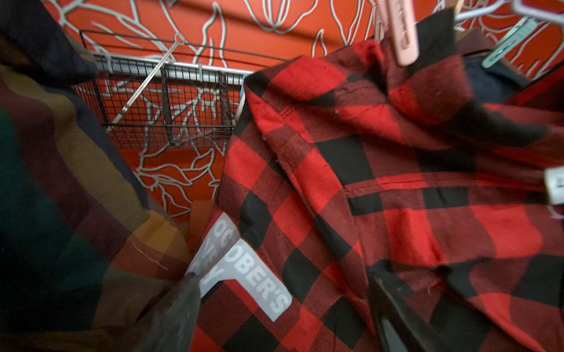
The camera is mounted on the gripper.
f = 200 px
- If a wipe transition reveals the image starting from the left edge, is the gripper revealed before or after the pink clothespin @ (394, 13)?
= before
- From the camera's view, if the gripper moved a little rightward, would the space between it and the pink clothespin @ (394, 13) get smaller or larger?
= smaller
